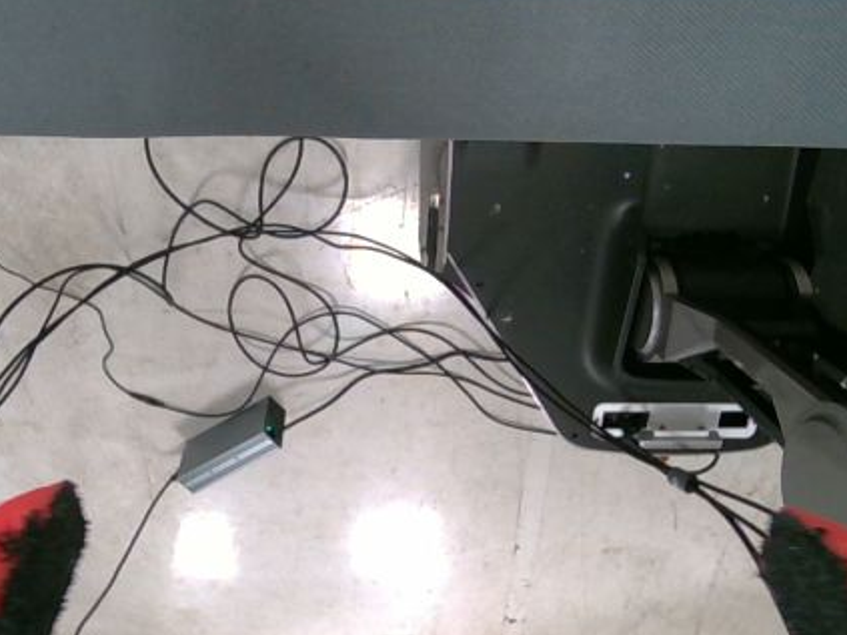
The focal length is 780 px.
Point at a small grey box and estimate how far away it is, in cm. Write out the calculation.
Location: (231, 445)
Edge pixels: (176, 474), (285, 414)
Size in the image = sqrt((285 - 176)^2 + (474 - 414)^2) = 124 px
Actual size: about 22.5 cm
Depth = focal length * actual size / size in the image = 780 * 22.5 / 124 = 141.5 cm
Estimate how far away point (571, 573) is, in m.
1.717
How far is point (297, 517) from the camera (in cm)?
162.0
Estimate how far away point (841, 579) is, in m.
0.084
